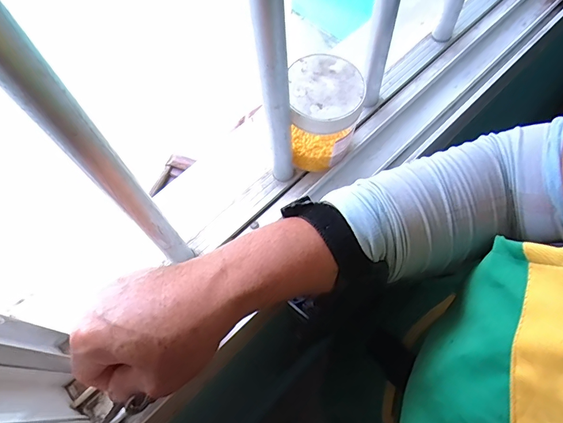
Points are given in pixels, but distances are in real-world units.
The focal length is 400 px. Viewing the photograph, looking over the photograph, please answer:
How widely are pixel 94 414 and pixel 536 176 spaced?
340 mm

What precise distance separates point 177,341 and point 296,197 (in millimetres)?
177

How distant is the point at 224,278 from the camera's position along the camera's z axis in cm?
22.5

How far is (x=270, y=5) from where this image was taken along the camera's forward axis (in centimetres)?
20.5

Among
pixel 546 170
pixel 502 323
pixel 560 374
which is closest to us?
pixel 560 374

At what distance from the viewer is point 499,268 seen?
224 mm

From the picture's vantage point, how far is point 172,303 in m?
0.220

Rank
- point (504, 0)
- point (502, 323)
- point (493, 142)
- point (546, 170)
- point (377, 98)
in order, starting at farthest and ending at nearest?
point (504, 0) > point (377, 98) > point (493, 142) > point (546, 170) > point (502, 323)

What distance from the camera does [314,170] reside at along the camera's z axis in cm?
36.5

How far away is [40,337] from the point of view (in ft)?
0.907

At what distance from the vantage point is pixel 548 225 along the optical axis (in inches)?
9.77

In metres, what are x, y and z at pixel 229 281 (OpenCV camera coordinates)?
(-0.029, 0.039, 0.223)

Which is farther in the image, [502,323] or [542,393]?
[502,323]

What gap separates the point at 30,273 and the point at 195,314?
9.31 inches

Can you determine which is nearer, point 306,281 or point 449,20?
point 306,281

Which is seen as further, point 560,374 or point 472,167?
point 472,167

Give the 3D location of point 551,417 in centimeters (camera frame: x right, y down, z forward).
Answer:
(12.5, 9.5, 18.6)

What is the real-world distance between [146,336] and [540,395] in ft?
0.644

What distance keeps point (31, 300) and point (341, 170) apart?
11.96 inches

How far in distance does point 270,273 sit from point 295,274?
14mm

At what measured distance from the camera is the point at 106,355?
0.724 ft

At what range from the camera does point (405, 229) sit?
244 mm

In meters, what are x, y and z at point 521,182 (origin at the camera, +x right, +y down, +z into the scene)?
(0.148, -0.018, 0.250)
